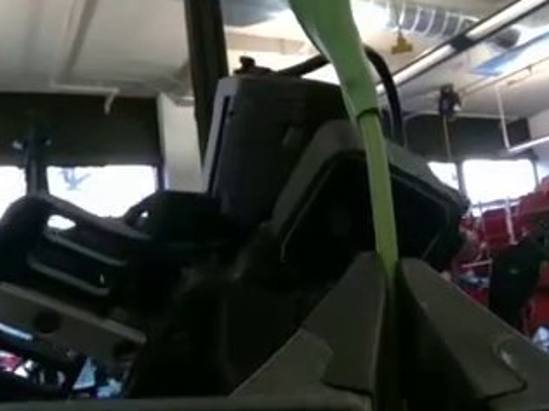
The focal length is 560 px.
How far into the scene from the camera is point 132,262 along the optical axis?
0.175 metres

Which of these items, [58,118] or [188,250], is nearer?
[188,250]

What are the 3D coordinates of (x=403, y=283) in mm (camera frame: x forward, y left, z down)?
(92, -22, 13)

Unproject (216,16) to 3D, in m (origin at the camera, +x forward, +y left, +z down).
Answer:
(0.665, 0.066, -0.223)

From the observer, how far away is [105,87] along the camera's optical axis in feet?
15.617

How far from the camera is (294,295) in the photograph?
16.0cm

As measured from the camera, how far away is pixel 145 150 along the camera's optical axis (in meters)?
4.920

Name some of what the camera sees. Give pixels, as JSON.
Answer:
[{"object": "stem", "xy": [379, 188]}]

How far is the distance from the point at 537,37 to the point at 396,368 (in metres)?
4.196

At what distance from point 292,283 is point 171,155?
484.9 cm

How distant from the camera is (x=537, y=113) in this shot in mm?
5298

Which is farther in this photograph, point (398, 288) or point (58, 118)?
point (58, 118)

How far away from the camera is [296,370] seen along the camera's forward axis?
0.065m

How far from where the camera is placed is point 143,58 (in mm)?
4361

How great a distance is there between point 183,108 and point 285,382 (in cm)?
513.3

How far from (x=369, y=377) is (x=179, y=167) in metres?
4.930

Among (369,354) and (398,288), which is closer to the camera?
(369,354)

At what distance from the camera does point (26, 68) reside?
14.024 feet
